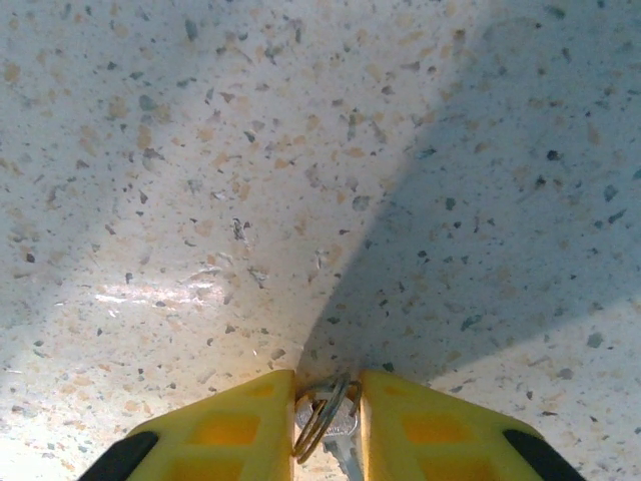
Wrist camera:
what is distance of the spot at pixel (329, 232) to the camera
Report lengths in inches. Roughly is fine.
3 inches.

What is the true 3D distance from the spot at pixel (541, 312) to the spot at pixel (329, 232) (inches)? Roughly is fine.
2 inches.

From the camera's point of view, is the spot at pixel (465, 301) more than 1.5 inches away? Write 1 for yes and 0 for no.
1

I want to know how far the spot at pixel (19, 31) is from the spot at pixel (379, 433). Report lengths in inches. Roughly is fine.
4 inches.

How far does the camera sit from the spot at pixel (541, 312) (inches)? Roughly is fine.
3 inches.

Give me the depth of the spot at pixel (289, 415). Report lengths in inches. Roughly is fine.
3 inches.

